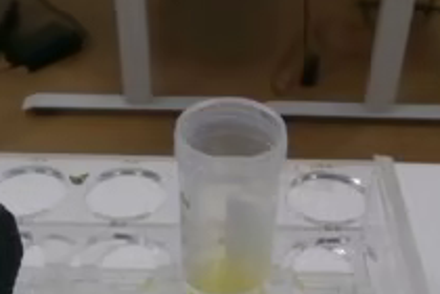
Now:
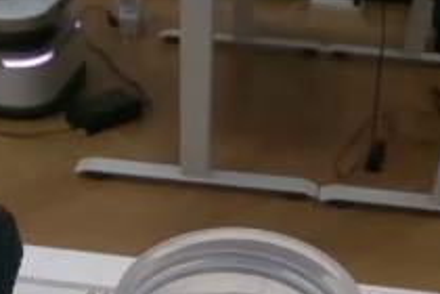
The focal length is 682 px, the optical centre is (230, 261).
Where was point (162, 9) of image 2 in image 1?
out of view
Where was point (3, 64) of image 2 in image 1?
out of view
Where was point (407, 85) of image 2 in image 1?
out of view
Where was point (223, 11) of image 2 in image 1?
out of view
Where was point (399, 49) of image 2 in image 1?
out of view
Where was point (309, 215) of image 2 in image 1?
hidden
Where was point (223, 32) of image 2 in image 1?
out of view
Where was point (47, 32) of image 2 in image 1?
out of view
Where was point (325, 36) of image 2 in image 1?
out of view
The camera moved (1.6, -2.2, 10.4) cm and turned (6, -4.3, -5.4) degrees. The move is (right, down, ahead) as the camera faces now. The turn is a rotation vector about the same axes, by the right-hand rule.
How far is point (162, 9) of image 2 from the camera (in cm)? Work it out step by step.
In image 1: out of view, so can't triangulate
Depth by eye ≈ 271.6 cm
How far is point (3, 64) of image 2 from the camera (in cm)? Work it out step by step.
In image 1: out of view, so can't triangulate
Depth by eye ≈ 180.7 cm
